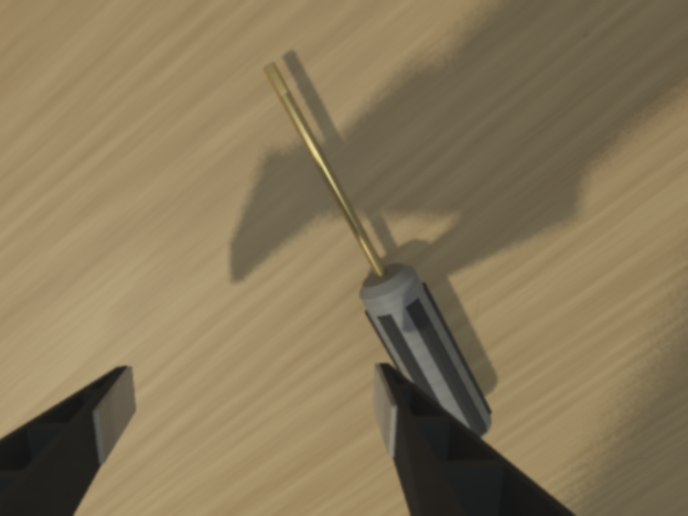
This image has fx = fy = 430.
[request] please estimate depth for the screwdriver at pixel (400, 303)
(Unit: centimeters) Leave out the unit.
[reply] 14.5
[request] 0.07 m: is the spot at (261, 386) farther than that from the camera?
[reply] yes
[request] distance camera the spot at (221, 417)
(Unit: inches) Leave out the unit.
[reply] 6.9
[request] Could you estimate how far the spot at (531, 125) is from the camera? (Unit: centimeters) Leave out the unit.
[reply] 15.8
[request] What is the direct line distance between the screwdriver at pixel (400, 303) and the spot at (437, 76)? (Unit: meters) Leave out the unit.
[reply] 0.079
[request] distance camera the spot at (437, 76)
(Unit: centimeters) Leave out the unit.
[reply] 15.1
